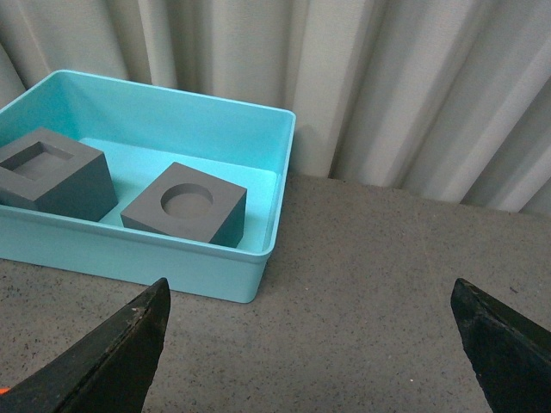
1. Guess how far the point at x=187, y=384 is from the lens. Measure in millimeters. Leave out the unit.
295
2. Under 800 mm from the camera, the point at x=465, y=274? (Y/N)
Y
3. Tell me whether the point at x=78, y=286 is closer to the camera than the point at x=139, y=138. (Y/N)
Y
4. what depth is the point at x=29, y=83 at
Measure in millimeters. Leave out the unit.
474
